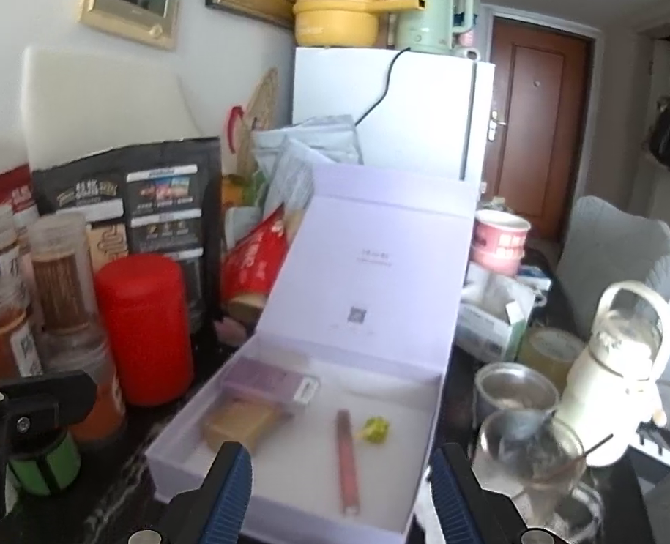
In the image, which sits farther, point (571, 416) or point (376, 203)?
point (376, 203)

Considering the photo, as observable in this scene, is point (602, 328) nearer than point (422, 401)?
Yes

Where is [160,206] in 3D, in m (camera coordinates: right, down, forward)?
(-0.208, -0.082, 0.511)

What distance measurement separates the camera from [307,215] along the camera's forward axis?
1.997 ft

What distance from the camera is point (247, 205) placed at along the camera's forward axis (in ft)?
2.59

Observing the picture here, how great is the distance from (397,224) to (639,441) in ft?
4.56

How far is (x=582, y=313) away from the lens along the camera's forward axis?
78.0 cm

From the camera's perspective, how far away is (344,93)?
108.6 centimetres

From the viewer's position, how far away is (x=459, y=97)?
3.409 ft

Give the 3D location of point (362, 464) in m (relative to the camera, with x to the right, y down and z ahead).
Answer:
(0.026, 0.182, 0.401)

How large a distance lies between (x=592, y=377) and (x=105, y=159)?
1.908ft

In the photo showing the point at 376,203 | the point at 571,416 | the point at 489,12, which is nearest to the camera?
the point at 571,416

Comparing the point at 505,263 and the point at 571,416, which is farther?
the point at 505,263

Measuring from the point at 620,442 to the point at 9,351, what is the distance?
57.8 centimetres

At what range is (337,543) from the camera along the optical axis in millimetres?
291

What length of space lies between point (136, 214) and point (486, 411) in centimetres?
45.4

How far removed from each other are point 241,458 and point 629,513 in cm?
44.1

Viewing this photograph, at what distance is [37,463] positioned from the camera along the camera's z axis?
0.31 m

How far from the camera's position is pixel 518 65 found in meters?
3.37

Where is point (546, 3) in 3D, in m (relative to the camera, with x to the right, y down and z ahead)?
(1.553, -2.091, 2.703)

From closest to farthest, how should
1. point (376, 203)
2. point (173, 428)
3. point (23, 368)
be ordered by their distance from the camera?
1. point (23, 368)
2. point (173, 428)
3. point (376, 203)

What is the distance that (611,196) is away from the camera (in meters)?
2.88

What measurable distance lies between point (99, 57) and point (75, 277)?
1.282ft
